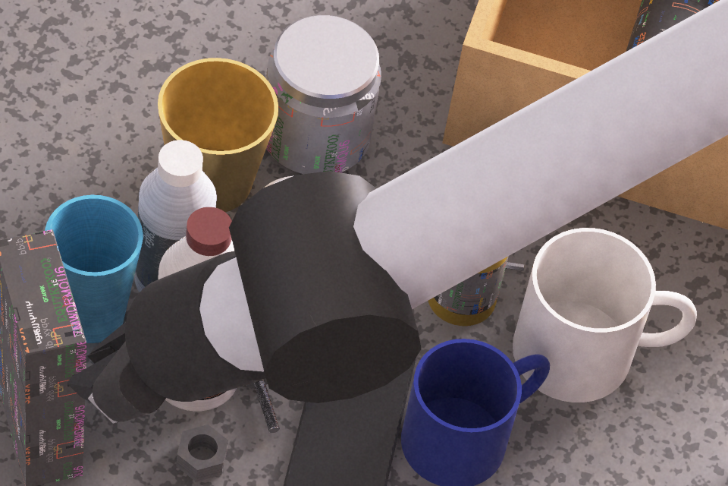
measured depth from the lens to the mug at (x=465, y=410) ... 1.9 m
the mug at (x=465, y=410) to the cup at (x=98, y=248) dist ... 0.3 m
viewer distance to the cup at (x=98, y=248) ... 1.9 m
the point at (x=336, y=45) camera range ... 2.0 m
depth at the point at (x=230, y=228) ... 1.4 m
